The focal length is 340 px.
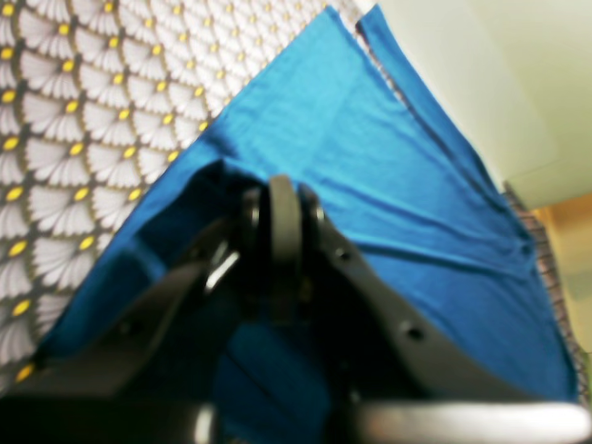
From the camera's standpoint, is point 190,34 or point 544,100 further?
point 544,100

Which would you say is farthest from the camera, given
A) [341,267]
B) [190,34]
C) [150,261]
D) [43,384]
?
[190,34]

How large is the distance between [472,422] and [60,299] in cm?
17.3

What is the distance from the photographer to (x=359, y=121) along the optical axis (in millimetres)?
397

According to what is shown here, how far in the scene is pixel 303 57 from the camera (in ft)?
1.232

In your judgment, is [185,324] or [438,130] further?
[438,130]

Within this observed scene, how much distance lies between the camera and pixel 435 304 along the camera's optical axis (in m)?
0.357

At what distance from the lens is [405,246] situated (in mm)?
355

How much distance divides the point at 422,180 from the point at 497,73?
0.326 m

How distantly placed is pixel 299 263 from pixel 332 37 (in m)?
0.422

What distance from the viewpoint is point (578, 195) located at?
2.275ft

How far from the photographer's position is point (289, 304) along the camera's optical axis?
0.101 m

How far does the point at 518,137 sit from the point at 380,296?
732 mm

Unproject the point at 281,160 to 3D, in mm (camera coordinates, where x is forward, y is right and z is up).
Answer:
(286, -13, 52)

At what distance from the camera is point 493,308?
448 mm

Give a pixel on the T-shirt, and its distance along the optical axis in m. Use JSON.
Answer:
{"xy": [365, 155], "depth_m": 0.380}

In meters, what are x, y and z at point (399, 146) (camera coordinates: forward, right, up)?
(0.439, 0.132, 0.096)

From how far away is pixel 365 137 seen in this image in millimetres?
393
